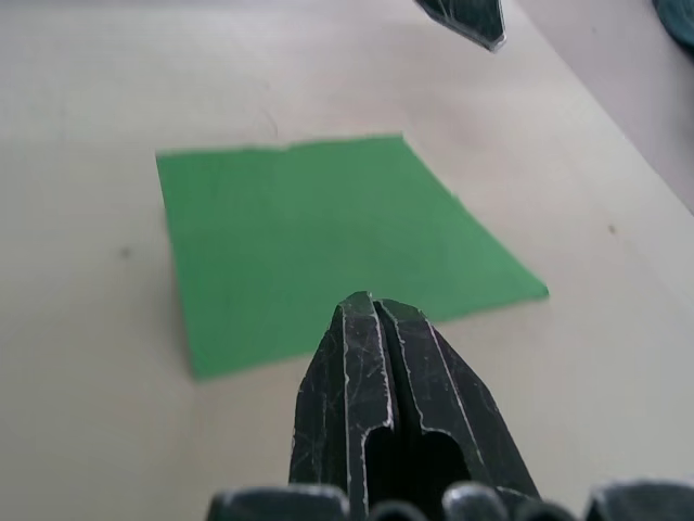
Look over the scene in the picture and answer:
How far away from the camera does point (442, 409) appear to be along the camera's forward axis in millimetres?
60

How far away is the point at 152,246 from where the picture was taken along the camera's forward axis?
0.16m

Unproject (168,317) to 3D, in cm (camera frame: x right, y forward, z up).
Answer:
(-6.1, 14.5, -2.1)

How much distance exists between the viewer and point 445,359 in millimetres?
69

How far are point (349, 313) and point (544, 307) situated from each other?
136mm

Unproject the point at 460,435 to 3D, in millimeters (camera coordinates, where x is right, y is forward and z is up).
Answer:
(15, 57, -24)

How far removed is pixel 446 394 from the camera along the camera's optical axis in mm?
62

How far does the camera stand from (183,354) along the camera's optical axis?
0.451 ft

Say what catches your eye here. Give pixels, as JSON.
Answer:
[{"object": "paper", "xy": [315, 227]}]

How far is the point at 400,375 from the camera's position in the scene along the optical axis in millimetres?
65

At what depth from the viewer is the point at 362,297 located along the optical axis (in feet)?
0.29

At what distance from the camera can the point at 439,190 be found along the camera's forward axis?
0.665 ft

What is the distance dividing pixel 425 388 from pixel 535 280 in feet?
0.48

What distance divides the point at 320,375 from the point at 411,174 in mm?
154
